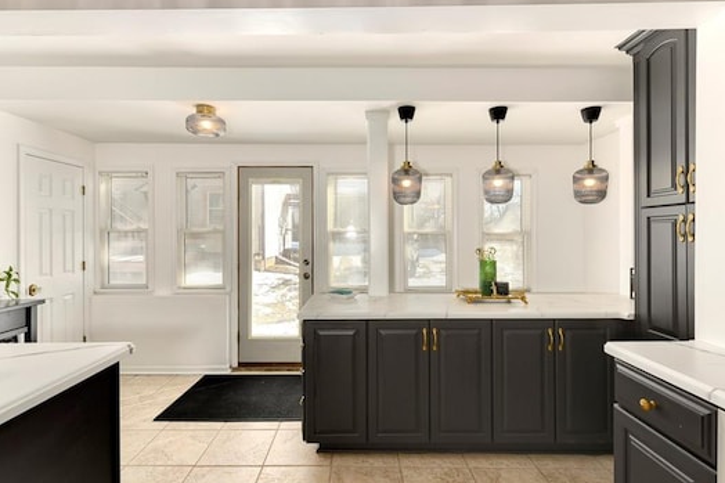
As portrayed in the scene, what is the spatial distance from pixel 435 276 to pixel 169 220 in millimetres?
2777

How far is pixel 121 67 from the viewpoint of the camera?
317 centimetres

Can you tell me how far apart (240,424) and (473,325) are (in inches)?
73.1

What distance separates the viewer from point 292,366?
4.85 metres

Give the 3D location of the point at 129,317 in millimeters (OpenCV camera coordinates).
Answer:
(-2329, 760, 4654)

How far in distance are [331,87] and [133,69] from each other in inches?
53.2

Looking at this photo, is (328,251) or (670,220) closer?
(670,220)

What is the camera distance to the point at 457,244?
4.82m

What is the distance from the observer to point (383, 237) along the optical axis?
12.0 feet

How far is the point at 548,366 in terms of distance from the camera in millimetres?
2861

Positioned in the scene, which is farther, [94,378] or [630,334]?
[630,334]

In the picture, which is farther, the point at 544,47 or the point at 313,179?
the point at 313,179

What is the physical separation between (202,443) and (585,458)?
7.98ft

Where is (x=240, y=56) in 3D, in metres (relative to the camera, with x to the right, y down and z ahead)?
(-0.77, -1.17, 2.98)

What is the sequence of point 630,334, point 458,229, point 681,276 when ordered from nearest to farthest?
point 681,276
point 630,334
point 458,229

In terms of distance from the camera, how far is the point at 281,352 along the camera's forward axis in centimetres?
487

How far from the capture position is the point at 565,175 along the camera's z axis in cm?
480

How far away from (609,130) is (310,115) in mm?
2583

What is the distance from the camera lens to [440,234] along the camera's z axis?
4.86 m

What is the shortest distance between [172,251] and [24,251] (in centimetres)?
132

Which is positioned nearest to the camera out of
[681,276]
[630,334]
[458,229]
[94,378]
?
[94,378]

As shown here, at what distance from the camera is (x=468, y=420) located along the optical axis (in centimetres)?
287

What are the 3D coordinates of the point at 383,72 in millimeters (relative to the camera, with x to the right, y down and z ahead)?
(142, -1132, 3185)
